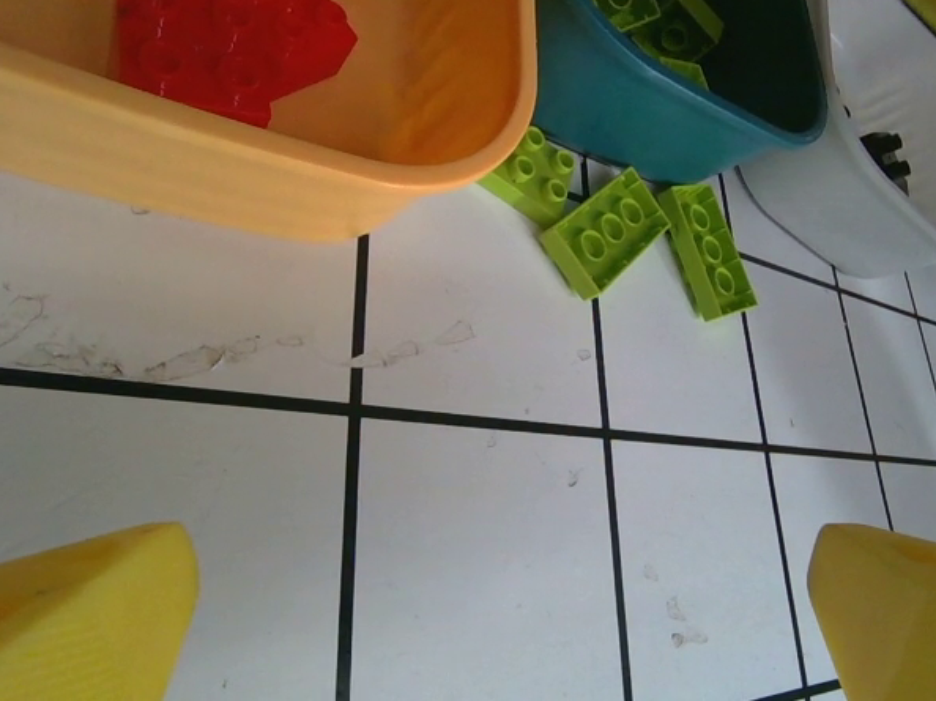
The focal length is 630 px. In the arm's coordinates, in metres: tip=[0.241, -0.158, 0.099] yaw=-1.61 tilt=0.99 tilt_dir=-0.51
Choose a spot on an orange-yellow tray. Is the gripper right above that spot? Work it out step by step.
Orange-yellow tray: at (308, 181)
Spot straight below the gripper: (301, 561)
Gap right in the image ≈ -0.026 m
Gap up in the image ≈ 0.077 m
Image right, in the arm's axes = (cos(yaw), sin(yaw)) = (cos(-1.61), sin(-1.61)) = (-0.039, -0.999)
Image up, in the arm's axes = (-sin(yaw), cos(yaw)) = (0.999, -0.039)
Move = gap right × image right + gap up × image up = -0.026 × (-0.039, -0.999) + 0.077 × (0.999, -0.039) = (0.078, 0.023) m
New position = tip + move = (0.241, -0.158) + (0.078, 0.023) = (0.319, -0.135) m
Length of the move = √(0.078² + 0.023²) = 0.081 m
Lined up (within 0.02 m)? 0.081 ≥ 0.02, so no
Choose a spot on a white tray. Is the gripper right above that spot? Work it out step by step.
White tray: at (889, 213)
Spot straight below the gripper: (301, 561)
Gap right in the image ≈ 0.255 m
Gap up in the image ≈ 0.164 m
Image right, in the arm's axes = (cos(yaw), sin(yaw)) = (cos(-1.61), sin(-1.61)) = (-0.039, -0.999)
Image up, in the arm's axes = (-sin(yaw), cos(yaw)) = (0.999, -0.039)
Move = gap right × image right + gap up × image up = 0.255 × (-0.039, -0.999) + 0.164 × (0.999, -0.039) = (0.154, -0.261) m
New position = tip + move = (0.241, -0.158) + (0.154, -0.261) = (0.395, -0.419) m
Length of the move = √(0.154² + (-0.261)²) = 0.303 m
Lined up (within 0.02 m)? 0.303 ≥ 0.02, so no
